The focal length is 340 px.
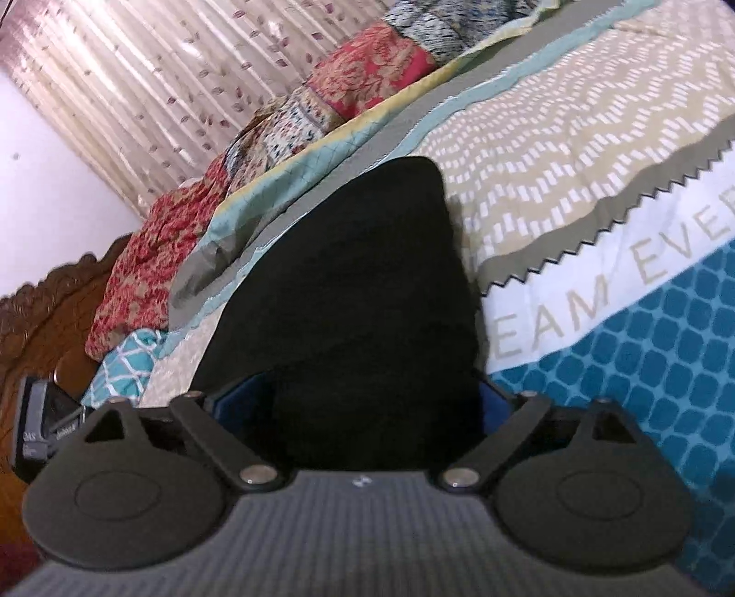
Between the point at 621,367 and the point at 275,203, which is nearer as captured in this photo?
the point at 621,367

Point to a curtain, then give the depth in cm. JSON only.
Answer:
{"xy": [137, 82], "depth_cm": 106.6}

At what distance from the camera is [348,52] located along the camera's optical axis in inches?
23.34

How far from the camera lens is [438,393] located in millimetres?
106

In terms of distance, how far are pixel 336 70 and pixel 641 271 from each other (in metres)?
0.697

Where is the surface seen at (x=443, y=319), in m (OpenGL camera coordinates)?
(0.031, -0.009, -0.124)

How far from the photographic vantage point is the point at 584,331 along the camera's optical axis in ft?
0.340

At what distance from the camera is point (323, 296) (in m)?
0.145

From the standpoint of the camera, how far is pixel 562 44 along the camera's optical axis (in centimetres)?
28.2

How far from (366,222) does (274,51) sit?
1.309 metres

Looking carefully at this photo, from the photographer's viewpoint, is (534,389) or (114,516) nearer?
(114,516)

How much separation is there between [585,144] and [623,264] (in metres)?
0.103

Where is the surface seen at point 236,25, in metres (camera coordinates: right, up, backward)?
(-0.485, 1.052, -0.963)

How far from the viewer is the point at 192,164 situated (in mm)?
1330

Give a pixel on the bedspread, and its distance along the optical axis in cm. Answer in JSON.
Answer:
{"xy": [597, 160], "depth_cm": 14.4}

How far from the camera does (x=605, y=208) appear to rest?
0.125m

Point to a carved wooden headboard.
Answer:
(46, 312)

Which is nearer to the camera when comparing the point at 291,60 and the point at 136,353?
the point at 136,353

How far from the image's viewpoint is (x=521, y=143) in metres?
0.214

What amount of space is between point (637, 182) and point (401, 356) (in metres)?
0.137
